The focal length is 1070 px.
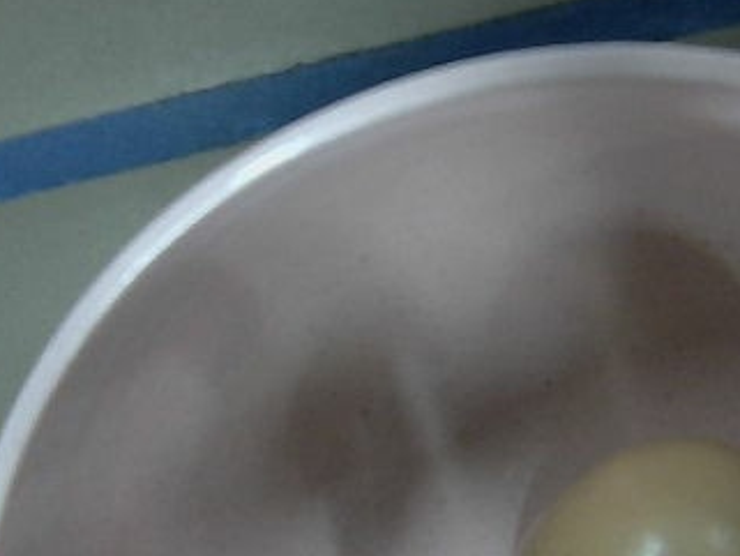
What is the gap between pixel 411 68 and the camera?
0.180m

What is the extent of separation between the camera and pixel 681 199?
0.153m

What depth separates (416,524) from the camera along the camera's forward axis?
18.5 cm

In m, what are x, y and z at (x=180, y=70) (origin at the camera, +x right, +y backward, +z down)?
(-0.031, -0.185, -0.034)

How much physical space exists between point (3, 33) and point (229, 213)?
89mm

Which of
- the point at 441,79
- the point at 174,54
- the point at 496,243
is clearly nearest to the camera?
the point at 441,79

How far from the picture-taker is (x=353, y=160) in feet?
0.398

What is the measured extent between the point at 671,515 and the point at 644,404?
1.15 inches

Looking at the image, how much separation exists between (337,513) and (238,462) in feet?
0.081

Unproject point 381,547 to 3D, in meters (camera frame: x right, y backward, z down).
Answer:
(0.002, -0.184, 0.047)

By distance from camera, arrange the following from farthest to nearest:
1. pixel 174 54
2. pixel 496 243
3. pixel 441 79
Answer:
1. pixel 174 54
2. pixel 496 243
3. pixel 441 79

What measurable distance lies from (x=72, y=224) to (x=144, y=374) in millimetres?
65

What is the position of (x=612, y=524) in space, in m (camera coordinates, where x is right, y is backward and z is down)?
(0.036, -0.155, 0.037)

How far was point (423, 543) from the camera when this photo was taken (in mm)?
185

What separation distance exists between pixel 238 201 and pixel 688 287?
0.276 feet

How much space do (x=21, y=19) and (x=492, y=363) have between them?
96 millimetres

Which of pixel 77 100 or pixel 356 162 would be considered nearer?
pixel 356 162

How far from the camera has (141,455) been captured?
14.2 centimetres

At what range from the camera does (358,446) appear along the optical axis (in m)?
0.180

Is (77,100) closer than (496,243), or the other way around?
(496,243)

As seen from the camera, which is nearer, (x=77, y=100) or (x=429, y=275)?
(x=429, y=275)

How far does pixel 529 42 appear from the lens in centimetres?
17.7

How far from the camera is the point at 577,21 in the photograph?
0.574ft
